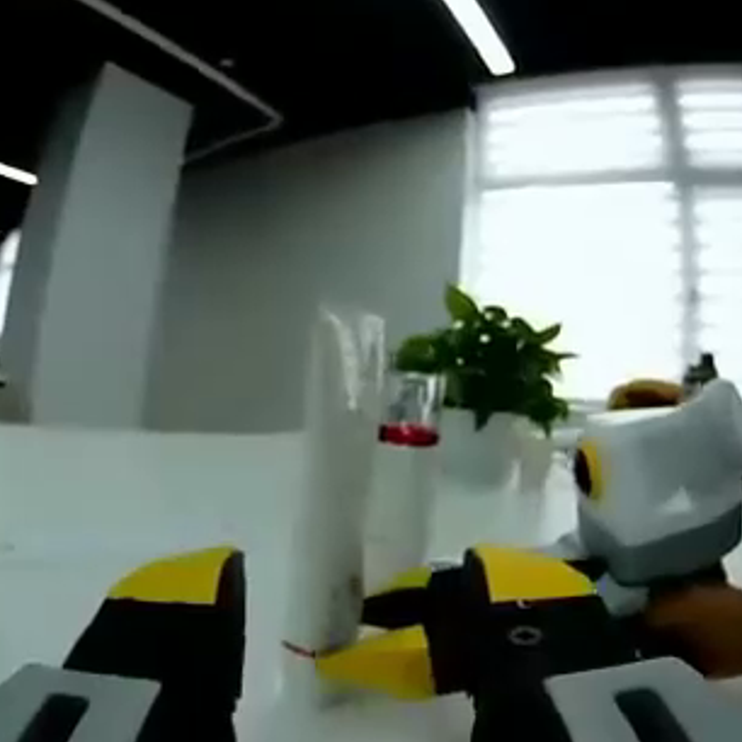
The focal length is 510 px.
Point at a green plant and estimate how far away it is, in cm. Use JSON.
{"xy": [500, 364], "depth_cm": 93.5}
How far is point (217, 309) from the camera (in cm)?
354.5
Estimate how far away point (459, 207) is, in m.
2.633
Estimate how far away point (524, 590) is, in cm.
8.0
